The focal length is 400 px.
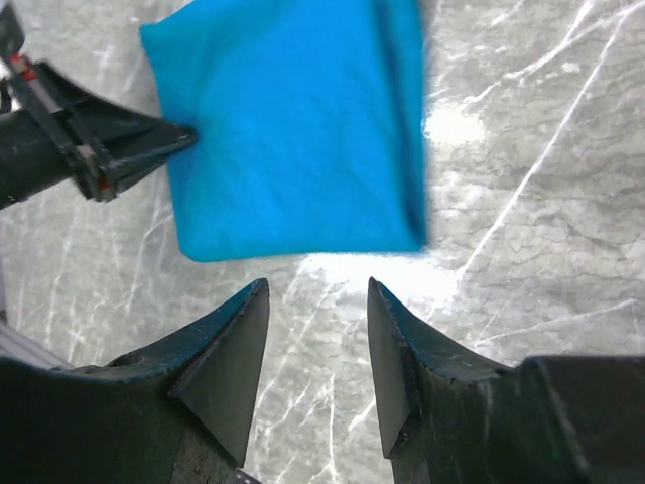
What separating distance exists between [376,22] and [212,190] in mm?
182

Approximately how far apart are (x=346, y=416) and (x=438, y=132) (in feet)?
0.77

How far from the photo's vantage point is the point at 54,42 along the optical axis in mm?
448

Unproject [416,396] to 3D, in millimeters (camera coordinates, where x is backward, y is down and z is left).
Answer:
(-64, 26, -14)

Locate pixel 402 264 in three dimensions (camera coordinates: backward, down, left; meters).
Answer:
(-0.283, 0.018, -0.051)

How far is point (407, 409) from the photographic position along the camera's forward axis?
69mm

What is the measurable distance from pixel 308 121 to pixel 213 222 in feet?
0.40

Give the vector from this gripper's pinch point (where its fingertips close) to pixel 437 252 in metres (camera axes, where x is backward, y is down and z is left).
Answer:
(-0.120, -0.010, -0.078)

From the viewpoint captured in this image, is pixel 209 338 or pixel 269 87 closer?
pixel 209 338

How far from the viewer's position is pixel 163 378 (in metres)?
0.06

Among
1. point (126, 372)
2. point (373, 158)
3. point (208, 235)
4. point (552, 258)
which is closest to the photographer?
point (126, 372)

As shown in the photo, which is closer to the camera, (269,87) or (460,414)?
(460,414)

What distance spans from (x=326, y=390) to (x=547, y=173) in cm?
23.5

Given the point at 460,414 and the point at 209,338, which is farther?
the point at 209,338

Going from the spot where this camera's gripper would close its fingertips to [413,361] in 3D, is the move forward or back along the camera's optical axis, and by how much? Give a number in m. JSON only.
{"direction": "back", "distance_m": 0.074}

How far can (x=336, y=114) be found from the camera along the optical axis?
275 mm

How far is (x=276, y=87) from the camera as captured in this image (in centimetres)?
29.4

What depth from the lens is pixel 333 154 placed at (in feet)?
0.92

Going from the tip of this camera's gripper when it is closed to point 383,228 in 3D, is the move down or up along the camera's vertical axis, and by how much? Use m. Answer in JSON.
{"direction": "up", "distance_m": 0.026}

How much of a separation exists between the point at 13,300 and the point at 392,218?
0.64 metres

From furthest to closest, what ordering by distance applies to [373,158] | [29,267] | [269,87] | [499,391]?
[29,267] → [269,87] → [373,158] → [499,391]

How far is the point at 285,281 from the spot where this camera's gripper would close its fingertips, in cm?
19.1

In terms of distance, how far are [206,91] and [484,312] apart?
274mm

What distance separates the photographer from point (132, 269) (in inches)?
17.36

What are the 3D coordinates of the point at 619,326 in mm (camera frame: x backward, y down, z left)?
(-224, 49, -165)

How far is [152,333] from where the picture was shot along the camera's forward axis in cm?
44.1

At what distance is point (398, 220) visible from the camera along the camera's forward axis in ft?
0.86
